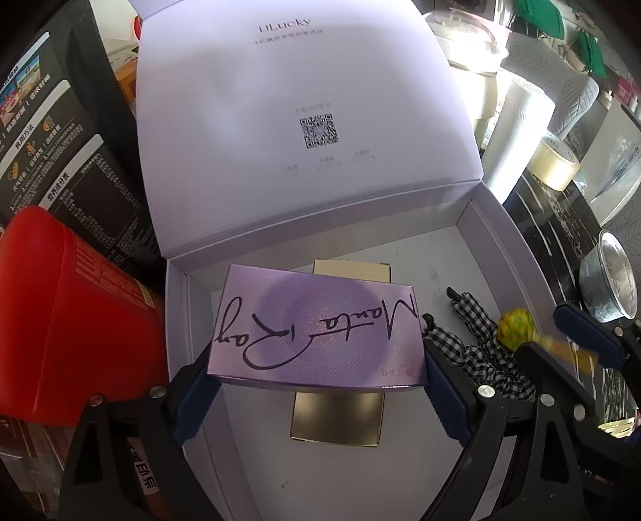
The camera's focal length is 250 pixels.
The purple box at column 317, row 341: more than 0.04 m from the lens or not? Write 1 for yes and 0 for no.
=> 1
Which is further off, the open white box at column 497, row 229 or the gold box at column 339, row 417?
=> the open white box
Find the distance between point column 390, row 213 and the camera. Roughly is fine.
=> approx. 15 cm
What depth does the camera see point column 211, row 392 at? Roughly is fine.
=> approx. 8 cm
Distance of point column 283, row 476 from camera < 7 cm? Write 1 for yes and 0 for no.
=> 0
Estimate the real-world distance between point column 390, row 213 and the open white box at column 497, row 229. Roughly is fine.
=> approx. 8 cm
